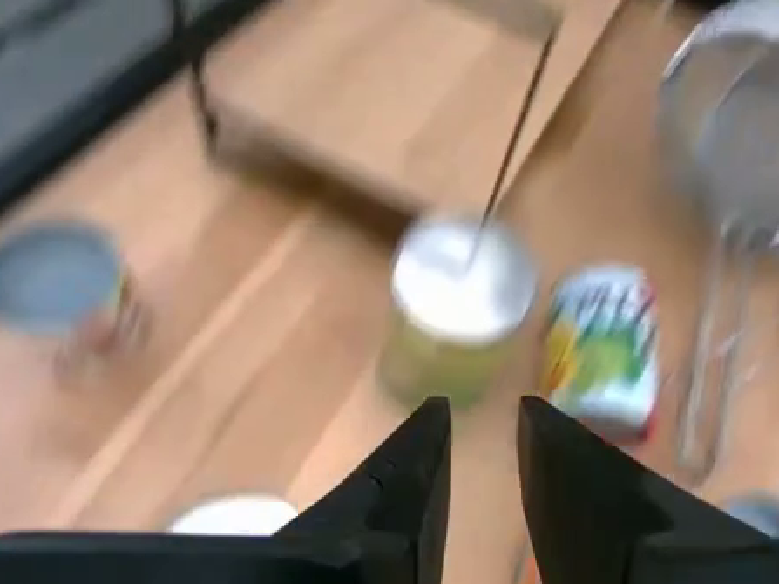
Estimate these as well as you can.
(1) How long do you think the silver-topped can at pixel (x=464, y=269) is?
Solution: Approximately 9.2 cm.
(2) For a two-finger grasp, how wide is the silver-topped can at pixel (x=464, y=269)?
Solution: Approximately 5.7 cm.
(3) Can you estimate how far the silver-topped can at pixel (x=464, y=269) is from the fruit can at pixel (x=600, y=384)?
Solution: Approximately 9.1 cm.
